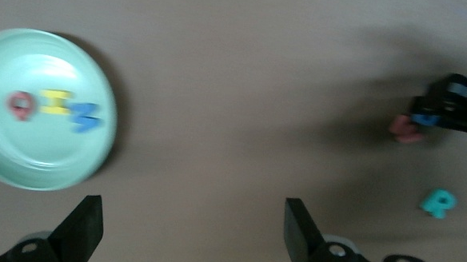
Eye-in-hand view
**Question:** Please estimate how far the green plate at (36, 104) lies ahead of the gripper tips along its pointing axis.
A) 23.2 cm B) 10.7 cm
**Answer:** A) 23.2 cm

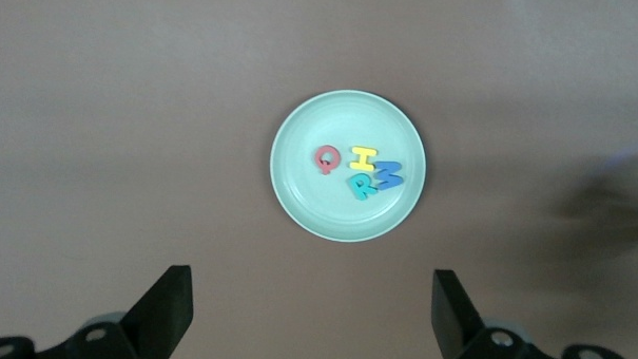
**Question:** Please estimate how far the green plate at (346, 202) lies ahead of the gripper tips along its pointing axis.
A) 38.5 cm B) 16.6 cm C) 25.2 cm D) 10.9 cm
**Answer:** A) 38.5 cm

